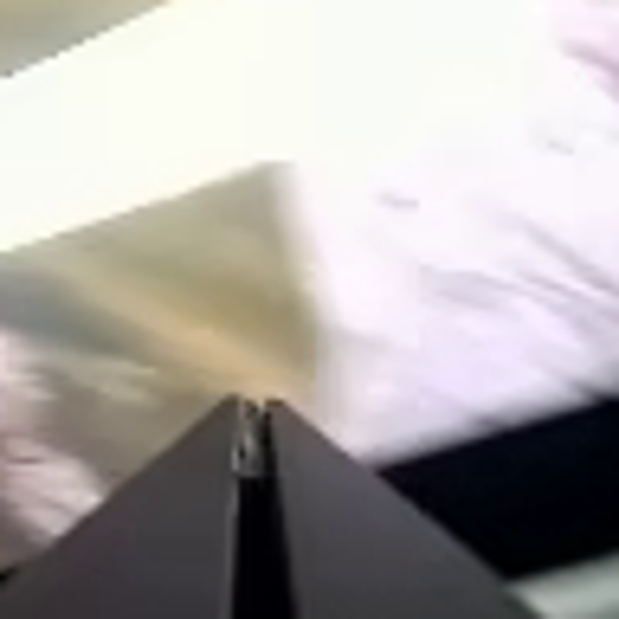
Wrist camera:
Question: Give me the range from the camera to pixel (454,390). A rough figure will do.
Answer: 33 centimeters.

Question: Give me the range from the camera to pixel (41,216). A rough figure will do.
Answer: 34 centimeters.

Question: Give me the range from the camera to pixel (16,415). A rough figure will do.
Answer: 37 centimeters.

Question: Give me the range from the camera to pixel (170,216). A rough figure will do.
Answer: 33 centimeters.

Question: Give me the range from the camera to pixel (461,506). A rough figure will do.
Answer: 34 centimeters.

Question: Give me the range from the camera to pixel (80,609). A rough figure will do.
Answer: 13 centimeters.

